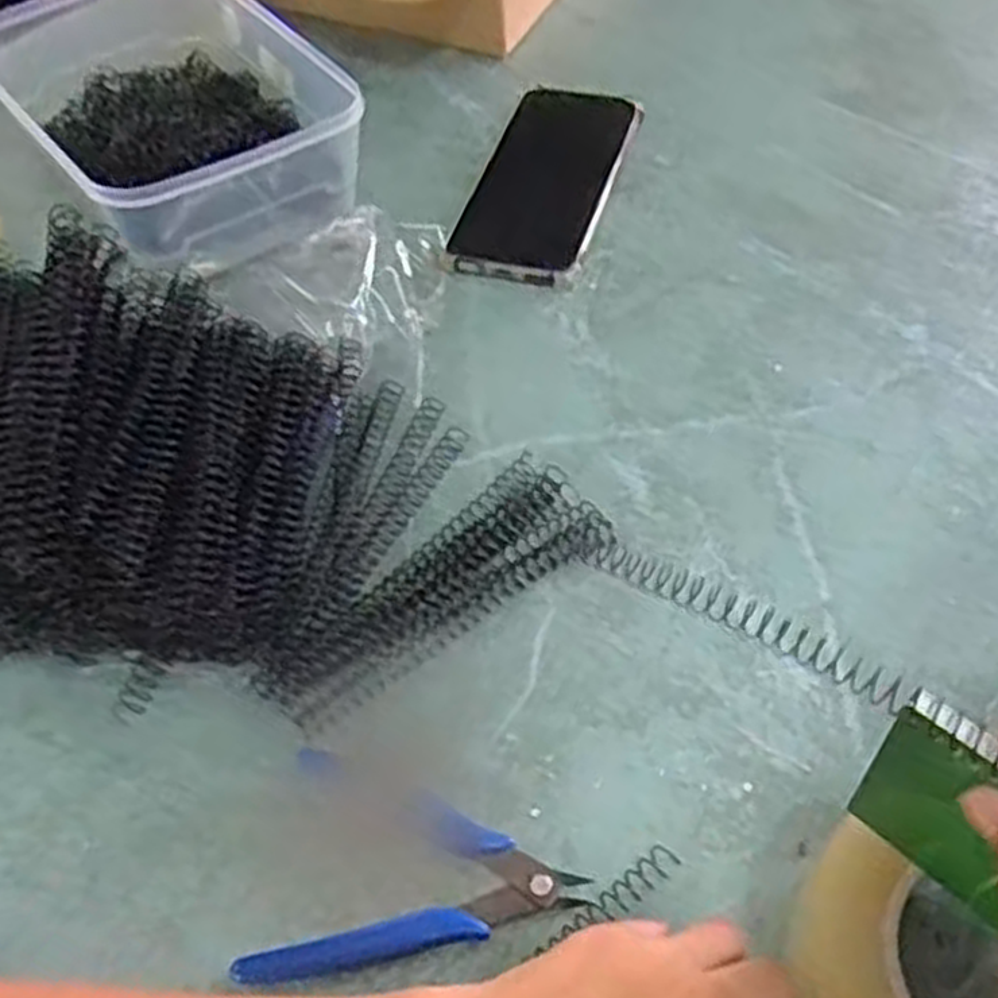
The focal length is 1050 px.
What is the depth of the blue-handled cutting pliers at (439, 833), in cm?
39.6
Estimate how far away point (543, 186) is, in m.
0.615
